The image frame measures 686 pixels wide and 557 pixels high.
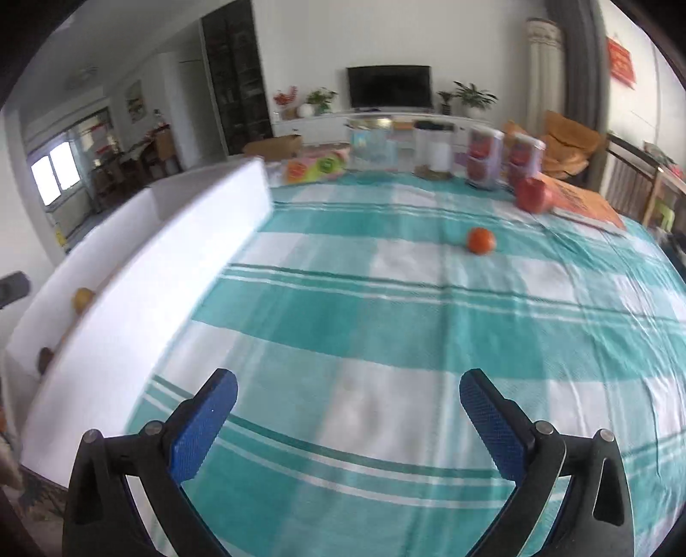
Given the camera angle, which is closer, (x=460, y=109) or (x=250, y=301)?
(x=250, y=301)

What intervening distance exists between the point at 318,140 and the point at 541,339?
2938mm

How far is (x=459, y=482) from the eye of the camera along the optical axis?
0.399 feet

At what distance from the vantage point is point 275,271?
0.286 metres

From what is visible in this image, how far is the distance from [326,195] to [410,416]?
14.60 inches

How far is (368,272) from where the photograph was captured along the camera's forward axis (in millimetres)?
270

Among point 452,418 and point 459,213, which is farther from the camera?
point 459,213

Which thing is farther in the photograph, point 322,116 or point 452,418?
point 322,116

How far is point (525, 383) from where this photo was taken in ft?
0.530

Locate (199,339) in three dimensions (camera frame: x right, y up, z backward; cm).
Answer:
(-14.4, -4.3, -22.5)

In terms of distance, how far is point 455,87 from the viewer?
1.850 m

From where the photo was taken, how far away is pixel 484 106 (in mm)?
1844

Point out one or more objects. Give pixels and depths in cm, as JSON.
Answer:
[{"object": "red apple", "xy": [534, 195], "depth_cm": 33.3}, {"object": "checked tablecloth", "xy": [386, 326], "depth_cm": 21.8}]

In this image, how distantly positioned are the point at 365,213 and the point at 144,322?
31.0 centimetres

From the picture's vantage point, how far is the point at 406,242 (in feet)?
0.992

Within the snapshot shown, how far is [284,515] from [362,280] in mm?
215

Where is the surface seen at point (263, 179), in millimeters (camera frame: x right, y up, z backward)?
(-127, 173, -355)

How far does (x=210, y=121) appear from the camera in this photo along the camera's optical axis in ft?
9.745
